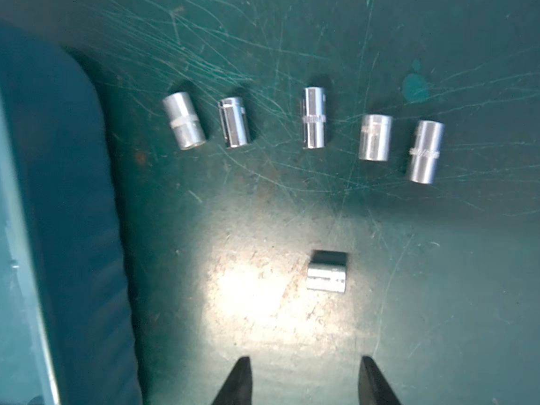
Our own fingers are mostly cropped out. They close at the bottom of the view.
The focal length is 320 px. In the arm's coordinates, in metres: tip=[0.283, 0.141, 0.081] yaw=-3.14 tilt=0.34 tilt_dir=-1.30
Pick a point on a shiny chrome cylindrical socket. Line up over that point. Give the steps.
Shiny chrome cylindrical socket: pixel (424, 153)
Spot straight below the gripper: (310, 292)
Gap right in the picture: about 0.051 m
Gap up in the picture: about 0.067 m
Picture right, in the arm's axes = (cos(yaw), sin(yaw)) = (cos(-3.14), sin(-3.14)) = (-1.000, -0.002)
Picture up, in the arm's axes = (-sin(yaw), cos(yaw)) = (0.002, -1.000)
Move = gap right * picture right + gap up * picture up = 0.051 * (-1.000, -0.002) + 0.067 * (0.002, -1.000) = (-0.051, -0.067) m
Goal = tip + move = (0.283, 0.141) + (-0.051, -0.067) = (0.232, 0.074) m
Distance to move = sqrt((-0.051)^2 + (-0.067)^2) = 0.084 m
Lined up already (within 0.02 m)? 0.084 >= 0.02, so no
